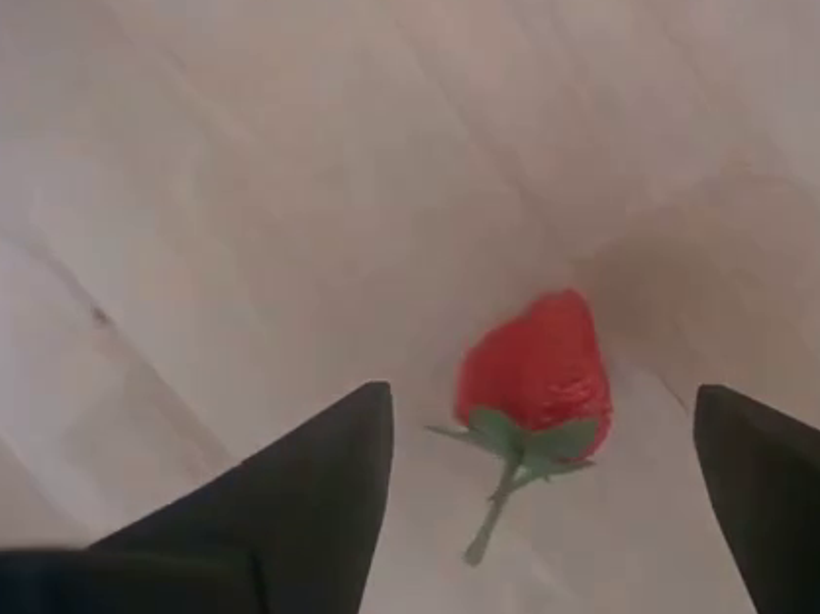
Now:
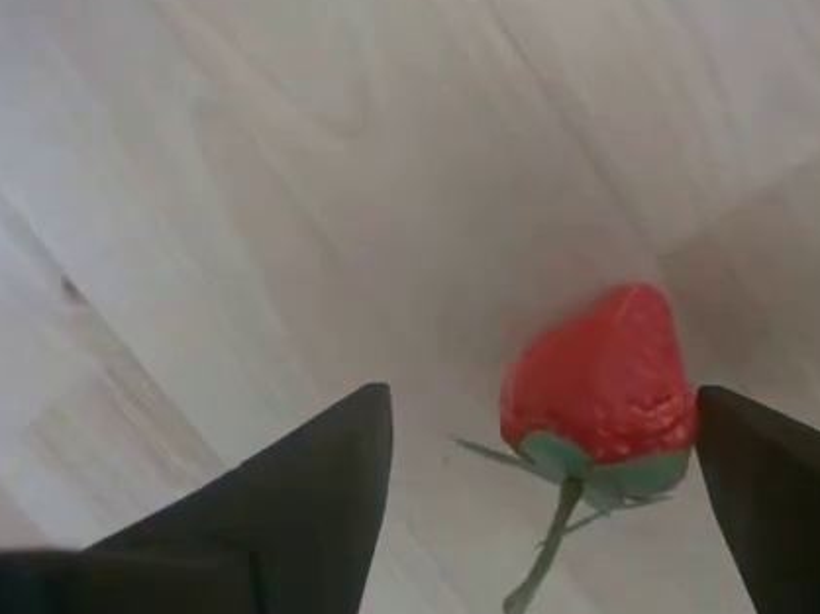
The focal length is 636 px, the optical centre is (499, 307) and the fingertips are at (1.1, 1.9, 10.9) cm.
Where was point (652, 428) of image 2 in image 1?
[566, 396]
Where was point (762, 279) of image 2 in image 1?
[660, 279]
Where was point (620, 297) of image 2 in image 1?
[550, 301]
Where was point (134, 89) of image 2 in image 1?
[147, 151]
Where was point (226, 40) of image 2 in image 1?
[220, 107]
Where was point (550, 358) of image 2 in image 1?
[492, 352]
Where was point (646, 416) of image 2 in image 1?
[561, 387]
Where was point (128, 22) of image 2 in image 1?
[142, 97]
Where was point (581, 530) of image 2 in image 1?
[522, 489]
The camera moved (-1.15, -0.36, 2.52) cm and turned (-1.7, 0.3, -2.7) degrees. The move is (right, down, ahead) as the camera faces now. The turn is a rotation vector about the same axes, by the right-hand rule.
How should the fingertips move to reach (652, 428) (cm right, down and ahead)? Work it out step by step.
In image 1: (566, 396)
Lens distortion: small
Corrected for the turn = (566, 396) rotated by (1.7, -0.3, 2.7) degrees = (559, 380)
Disparity in x = 559 - 652 = -93 px
Pixels from centre = 559 - 499 = 60 px
Depth = (focal length × move right - pixels from centre × move ahead) / disparity = (636 × (-1.15) - 60 × 2.52) / (-93) = (-731.4 - 151.2) / (-93) = -882.6 / (-93) = 9.5 cm
Right of the camera = (x - centre x) × depth / focal length = (652 - 499) × 9.5 / 636 = 2.3 cm
Down from the camera = (y - centre y) × depth / focal length = (428 - 307) × 9.5 / 636 = 1.8 cm
Offset = (right, down, depth) - fingertips = (2.3, 1.8, 9.5) - (1.1, 1.9, 10.9) = (1.2, -0.1, -1.4) cm
Is that point where the fingertips would close? yes
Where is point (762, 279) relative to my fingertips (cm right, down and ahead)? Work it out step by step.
In image 1: (660, 279)
Lens distortion: small
Corrected for the turn = (660, 279) rotated by (1.7, -0.3, 2.7) degrees = (658, 268)
Disparity in x = 658 - 762 = -104 px
Pixels from centre = 658 - 499 = 159 px
Depth = (focal length × move right - pixels from centre × move ahead) / disparity = (636 × (-1.15) - 159 × 2.52) / (-104) = (-731.4 - 400.68) / (-104) = -1132.08 / (-104) = 10.9 cm
Right of the camera = (x - centre x) × depth / focal length = (762 - 499) × 10.9 / 636 = 4.5 cm
Down from the camera = (y - centre y) × depth / focal length = (279 - 307) × 10.9 / 636 = -0.5 cm
Offset = (right, down, depth) - fingertips = (4.5, -0.5, 10.9) - (1.1, 1.9, 10.9) = (3.4, -2.4, 0.0) cm
Is that point where the fingertips would close? no
